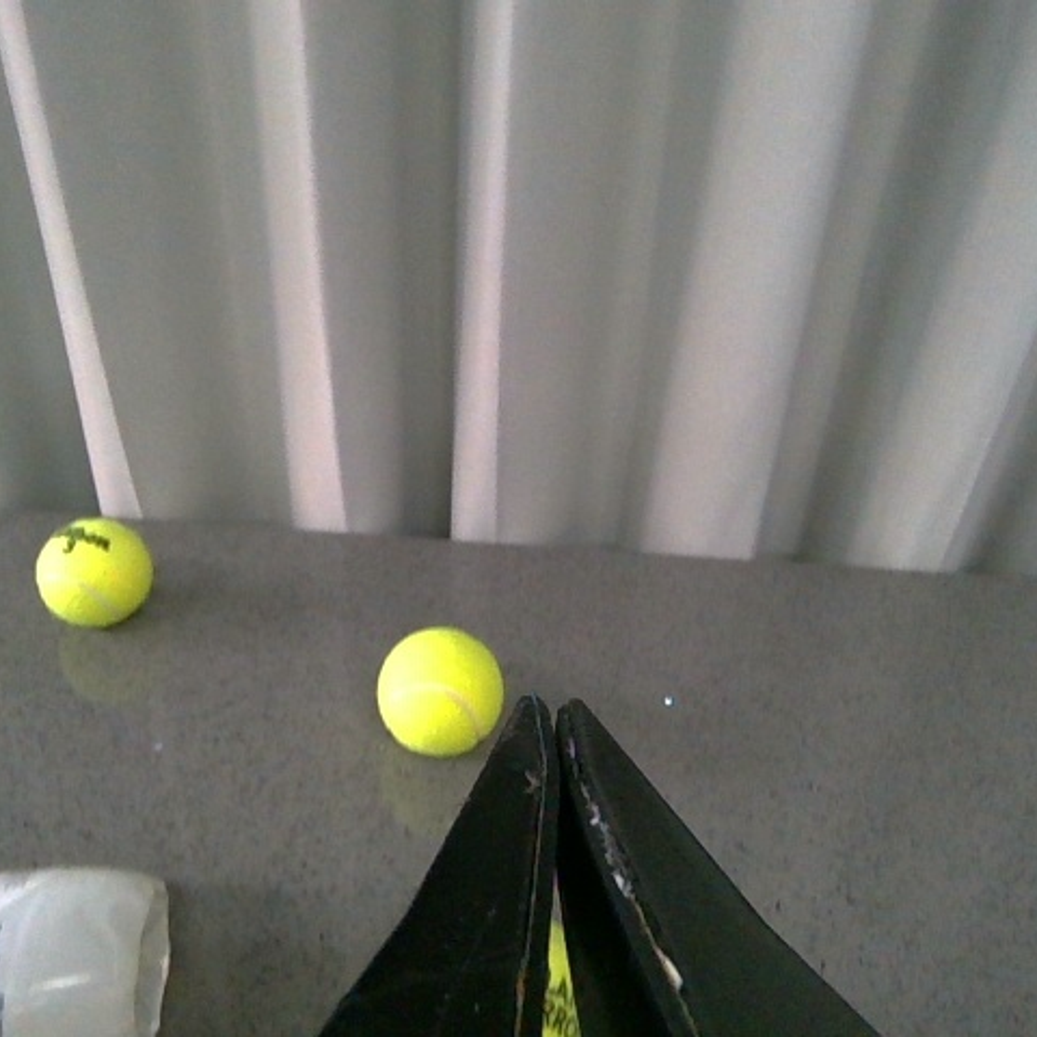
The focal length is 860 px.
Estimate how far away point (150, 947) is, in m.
0.336
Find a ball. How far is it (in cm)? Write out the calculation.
Location: (441, 692)
Opposite edges: (440, 627), (440, 757)
Size in the image = 757 - 627 = 130 px
Physical size ≈ 6.8 cm
Depth = focal length * physical size / size in the image = 860 * 6.8 / 130 = 45.0 cm
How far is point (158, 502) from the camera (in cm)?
67.9
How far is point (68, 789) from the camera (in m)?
0.445
